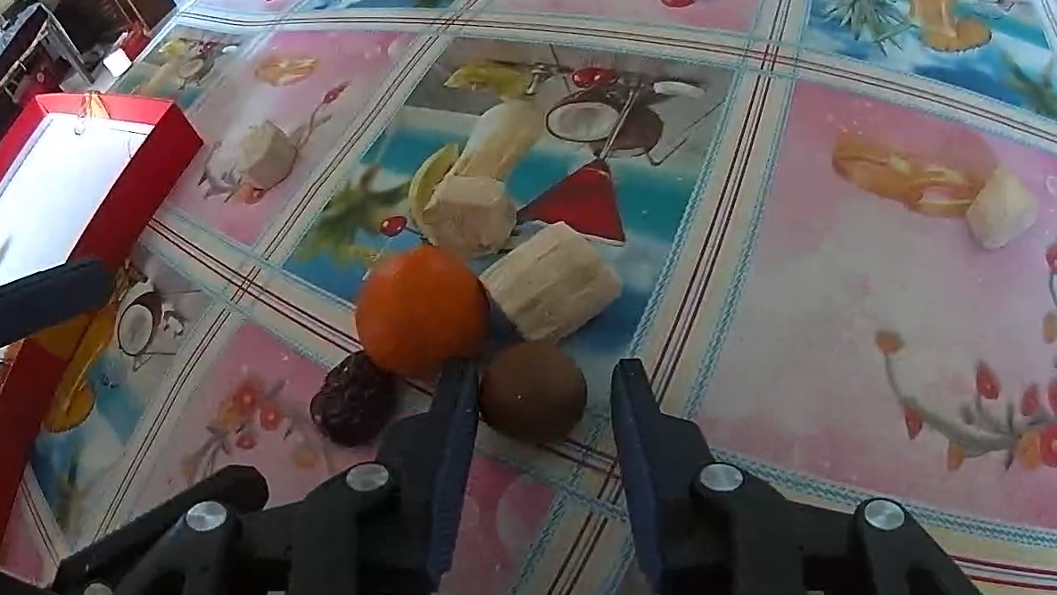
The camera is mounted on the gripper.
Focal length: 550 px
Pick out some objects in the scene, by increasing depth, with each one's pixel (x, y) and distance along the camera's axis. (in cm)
brown round ball: [532, 392], 11.3 cm
beige root chunk: [1004, 209], 11.8 cm
orange fruit: [419, 309], 12.3 cm
beige root chunk: [556, 282], 12.5 cm
dark red dried date: [356, 400], 12.9 cm
beige root chunk: [467, 217], 15.2 cm
beige root chunk: [266, 154], 19.7 cm

